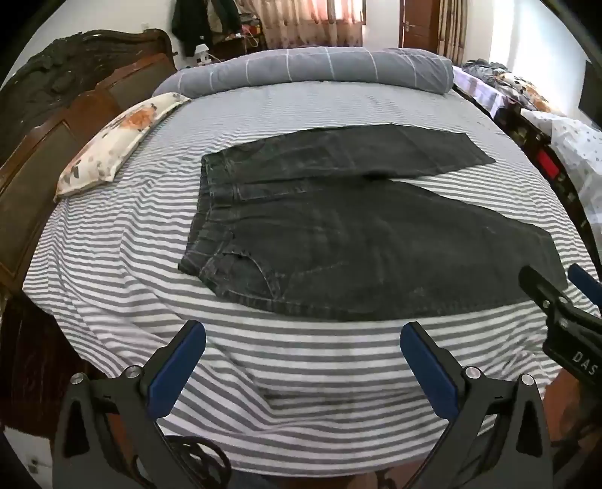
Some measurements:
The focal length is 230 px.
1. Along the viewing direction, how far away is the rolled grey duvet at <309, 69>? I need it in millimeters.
Approximately 787 mm.
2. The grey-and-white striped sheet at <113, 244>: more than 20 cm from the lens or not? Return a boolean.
True
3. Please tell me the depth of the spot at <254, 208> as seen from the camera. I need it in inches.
Approximately 14.9 in.
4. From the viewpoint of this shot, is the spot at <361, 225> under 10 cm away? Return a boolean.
False
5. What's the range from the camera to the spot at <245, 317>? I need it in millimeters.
Approximately 292 mm.
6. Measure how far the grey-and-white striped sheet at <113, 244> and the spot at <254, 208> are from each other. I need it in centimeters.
Approximately 31.8 cm.
